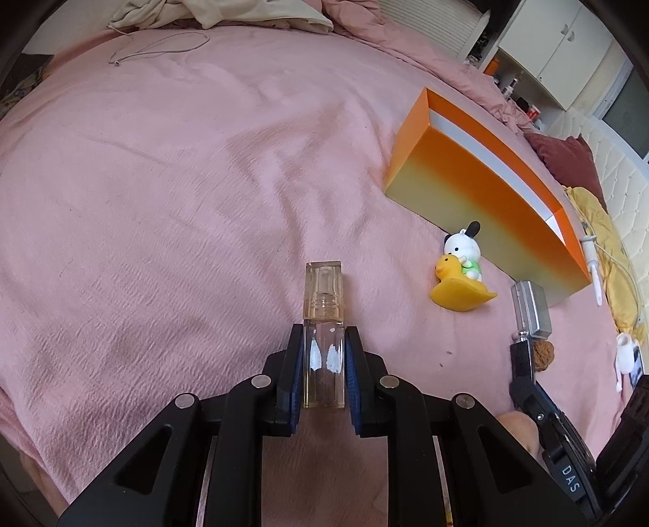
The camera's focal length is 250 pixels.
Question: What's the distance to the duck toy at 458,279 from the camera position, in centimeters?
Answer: Roughly 13.0 cm

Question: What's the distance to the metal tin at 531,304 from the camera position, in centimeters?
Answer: Roughly 15.5 cm

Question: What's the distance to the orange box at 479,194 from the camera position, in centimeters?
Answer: Roughly 14.0 cm

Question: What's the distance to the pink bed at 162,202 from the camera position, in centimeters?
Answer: Roughly 11.3 cm

